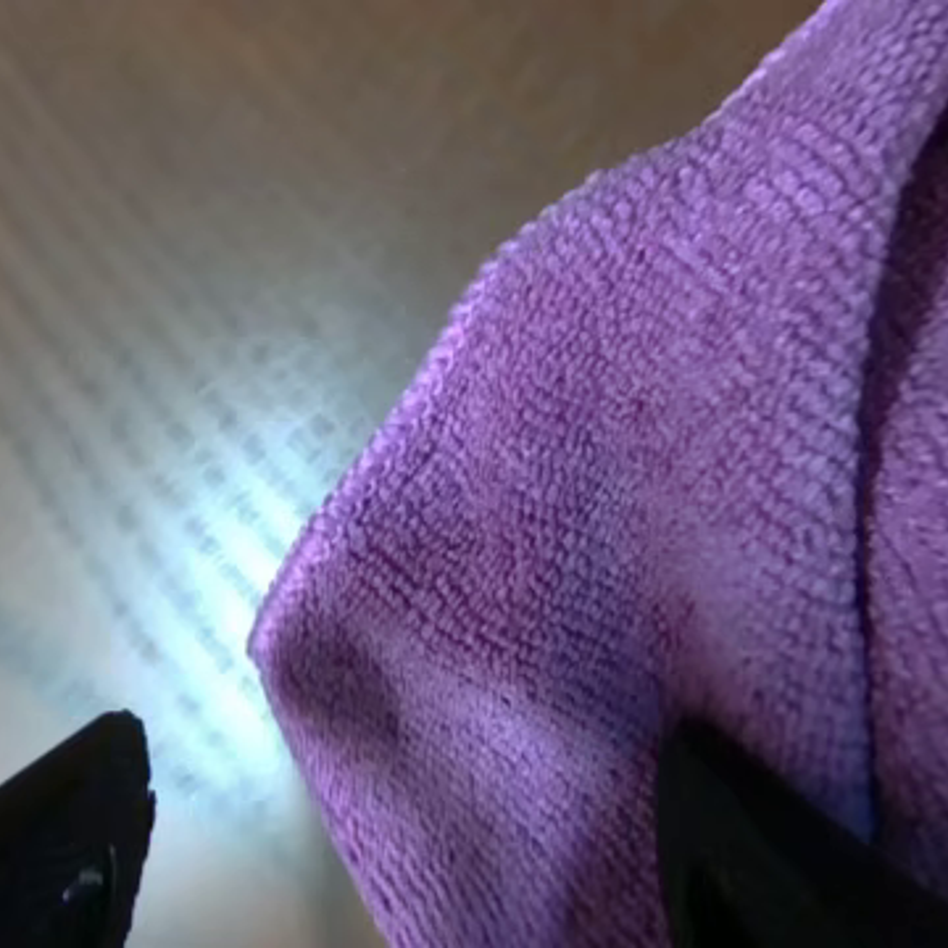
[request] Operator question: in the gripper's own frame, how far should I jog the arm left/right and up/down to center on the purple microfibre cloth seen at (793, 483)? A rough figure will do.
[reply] Right by 0.04 m; up by 0.03 m.
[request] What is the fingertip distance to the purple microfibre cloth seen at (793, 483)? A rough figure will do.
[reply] Approx. 0.06 m.
